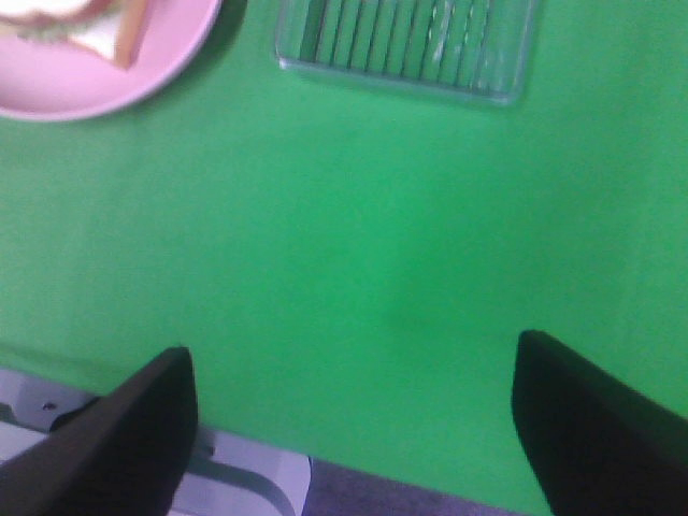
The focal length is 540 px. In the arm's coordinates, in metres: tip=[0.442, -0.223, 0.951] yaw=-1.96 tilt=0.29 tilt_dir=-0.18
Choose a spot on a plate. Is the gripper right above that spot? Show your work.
Plate: at (56, 81)
Going straight down, the gripper lands at: (357, 262)
Gap right in the image ≈ -0.187 m
Gap up in the image ≈ 0.107 m
Image right, in the arm's axes = (cos(yaw), sin(yaw)) = (cos(-1.96), sin(-1.96)) = (-0.379, -0.925)
Image up, in the arm's axes = (-sin(yaw), cos(yaw)) = (0.925, -0.379)
Move = gap right × image right + gap up × image up = -0.187 × (-0.379, -0.925) + 0.107 × (0.925, -0.379) = (0.170, 0.132) m
New position = tip + move = (0.442, -0.223) + (0.170, 0.132) = (0.612, -0.091) m
Distance to move = √(0.170² + 0.132²) = 0.215 m
Lined up (within 0.02 m)? 0.215 ≥ 0.02, so no
